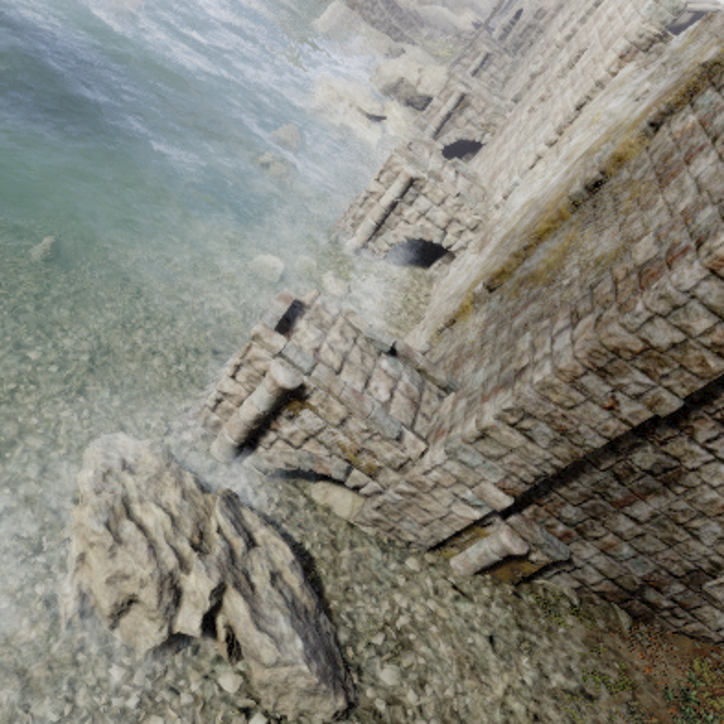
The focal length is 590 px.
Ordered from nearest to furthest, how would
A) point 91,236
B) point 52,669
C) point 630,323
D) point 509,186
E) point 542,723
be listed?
point 630,323, point 52,669, point 542,723, point 91,236, point 509,186

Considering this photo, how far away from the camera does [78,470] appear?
9559 millimetres

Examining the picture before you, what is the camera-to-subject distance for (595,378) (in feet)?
25.4

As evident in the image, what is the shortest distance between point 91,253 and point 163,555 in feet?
27.0

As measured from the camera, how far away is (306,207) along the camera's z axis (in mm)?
19027

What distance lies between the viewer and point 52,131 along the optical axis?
15774 mm

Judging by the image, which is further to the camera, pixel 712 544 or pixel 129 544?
pixel 712 544

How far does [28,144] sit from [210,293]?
6.68 metres

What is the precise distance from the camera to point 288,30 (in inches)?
1234

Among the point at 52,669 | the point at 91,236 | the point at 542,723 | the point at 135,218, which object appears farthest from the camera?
the point at 135,218

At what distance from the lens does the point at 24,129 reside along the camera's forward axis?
598 inches

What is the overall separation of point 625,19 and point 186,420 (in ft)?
54.5

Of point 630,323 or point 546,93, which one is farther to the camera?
point 546,93

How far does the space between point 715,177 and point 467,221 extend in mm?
9278

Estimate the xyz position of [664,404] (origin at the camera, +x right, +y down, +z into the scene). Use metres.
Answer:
(3.70, 0.47, 7.69)

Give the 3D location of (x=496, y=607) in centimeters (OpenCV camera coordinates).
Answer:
(216, 395, 1044)

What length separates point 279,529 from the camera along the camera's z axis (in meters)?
10.3

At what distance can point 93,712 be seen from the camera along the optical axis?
7.54m

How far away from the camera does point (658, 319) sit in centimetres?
704

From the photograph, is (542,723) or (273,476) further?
(273,476)

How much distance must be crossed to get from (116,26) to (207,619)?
22.7 meters

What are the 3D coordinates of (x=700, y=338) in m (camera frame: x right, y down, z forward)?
(3.85, -0.32, 7.05)

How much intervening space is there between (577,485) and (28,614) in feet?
25.9
